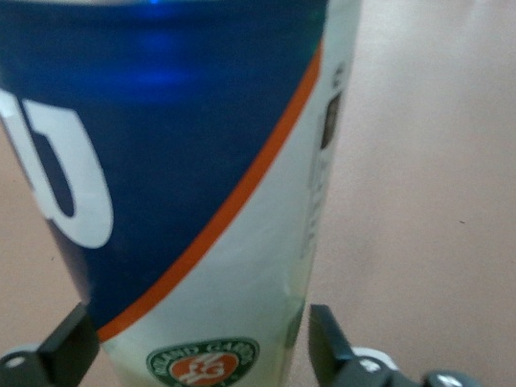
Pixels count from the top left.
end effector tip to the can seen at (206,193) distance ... 0.098 meters
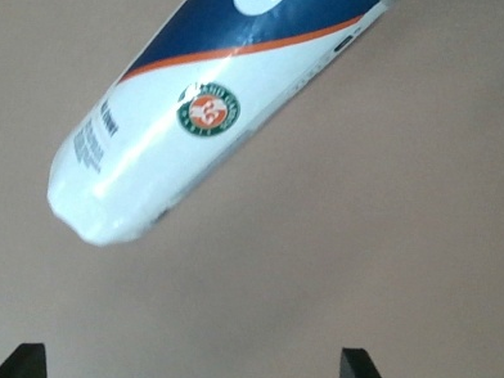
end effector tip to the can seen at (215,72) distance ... 0.130 meters
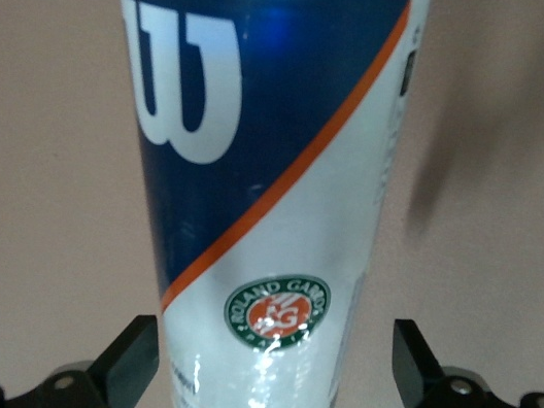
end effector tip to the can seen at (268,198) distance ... 0.099 meters
